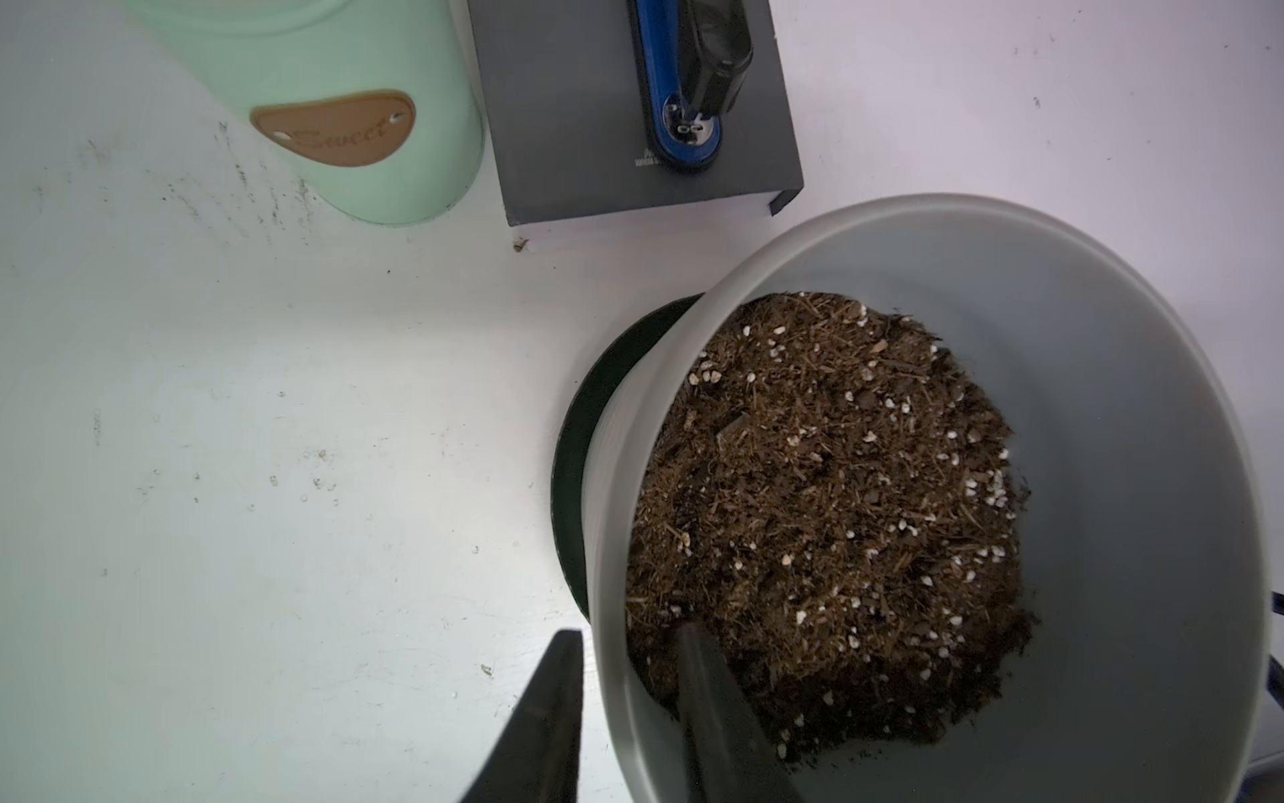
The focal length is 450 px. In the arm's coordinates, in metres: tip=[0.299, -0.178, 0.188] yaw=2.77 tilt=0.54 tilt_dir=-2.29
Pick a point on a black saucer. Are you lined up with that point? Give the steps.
Black saucer: pixel (568, 522)
Where the gripper would land: (627, 629)
Gap right in the picture ≈ -0.005 m
Gap up in the picture ≈ -0.011 m (as if seen from straight overhead; perspective puts the point's pixel above the landing spot)
Picture right, in the arm's axes = (cos(yaw), sin(yaw)) = (cos(2.77), sin(2.77)) = (-0.932, 0.363)
Picture up, in the arm's axes = (-sin(yaw), cos(yaw)) = (-0.363, -0.932)
Move = gap right × picture right + gap up × picture up = -0.005 × (-0.932, 0.363) + (-0.011) × (-0.363, -0.932) = (0.009, 0.008) m
New position = tip + move = (0.299, -0.178) + (0.009, 0.008) = (0.308, -0.170) m
Distance to move = √(0.009² + 0.008²) = 0.012 m
Lined up (within 0.02 m)? 0.012 < 0.02, so yes
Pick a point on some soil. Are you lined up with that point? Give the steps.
Soil: pixel (831, 500)
Where the gripper would land: (627, 629)
Gap right in the picture ≈ 0.099 m
Gap up in the picture ≈ 0.013 m
Picture right, in the arm's axes = (cos(yaw), sin(yaw)) = (cos(2.77), sin(2.77)) = (-0.932, 0.363)
Picture up, in the arm's axes = (-sin(yaw), cos(yaw)) = (-0.363, -0.932)
Move = gap right × picture right + gap up × picture up = 0.099 × (-0.932, 0.363) + 0.013 × (-0.363, -0.932) = (-0.097, 0.024) m
New position = tip + move = (0.299, -0.178) + (-0.097, 0.024) = (0.202, -0.154) m
Distance to move = √((-0.097)² + 0.024²) = 0.100 m
Lined up (within 0.02 m)? 0.100 ≥ 0.02, so no
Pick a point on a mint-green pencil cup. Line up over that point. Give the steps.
Mint-green pencil cup: pixel (345, 76)
Where the gripper would land: (627, 629)
Gap right in the picture ≈ -0.087 m
Gap up in the picture ≈ 0.158 m
Picture right, in the arm's axes = (cos(yaw), sin(yaw)) = (cos(2.77), sin(2.77)) = (-0.932, 0.363)
Picture up, in the arm's axes = (-sin(yaw), cos(yaw)) = (-0.363, -0.932)
Move = gap right × picture right + gap up × picture up = -0.087 × (-0.932, 0.363) + 0.158 × (-0.363, -0.932) = (0.024, -0.179) m
New position = tip + move = (0.299, -0.178) + (0.024, -0.179) = (0.323, -0.357) m
Distance to move = √(0.024² + (-0.179)²) = 0.181 m
Lined up before moving (within 0.02 m)? 0.181 ≥ 0.02, so no
